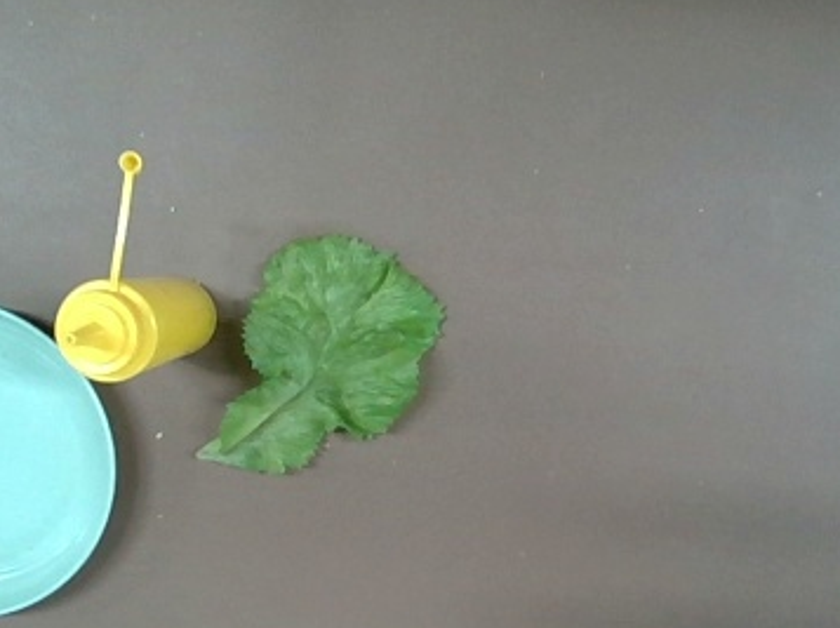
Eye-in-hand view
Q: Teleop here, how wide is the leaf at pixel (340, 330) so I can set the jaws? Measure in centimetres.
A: It measures about 10.6cm.
